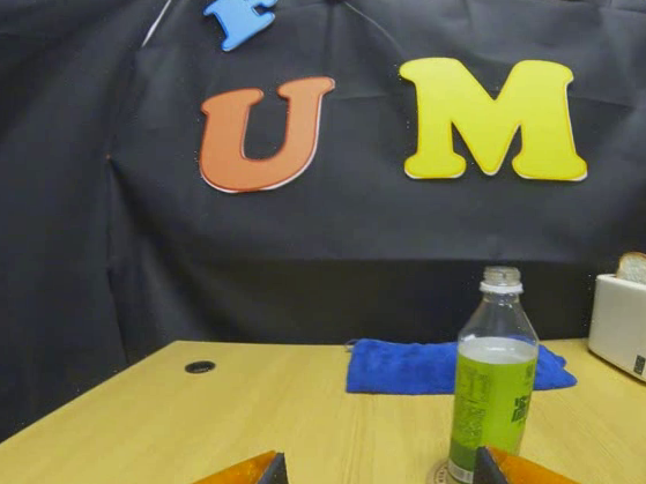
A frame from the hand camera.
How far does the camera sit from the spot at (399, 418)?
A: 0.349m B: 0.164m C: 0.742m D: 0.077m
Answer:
A
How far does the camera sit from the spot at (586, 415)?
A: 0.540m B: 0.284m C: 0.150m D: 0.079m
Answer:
B
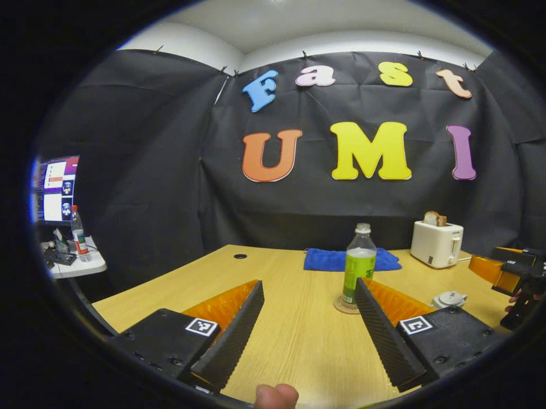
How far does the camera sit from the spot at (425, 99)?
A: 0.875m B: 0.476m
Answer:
B
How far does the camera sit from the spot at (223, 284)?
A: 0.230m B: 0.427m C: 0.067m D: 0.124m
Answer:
B
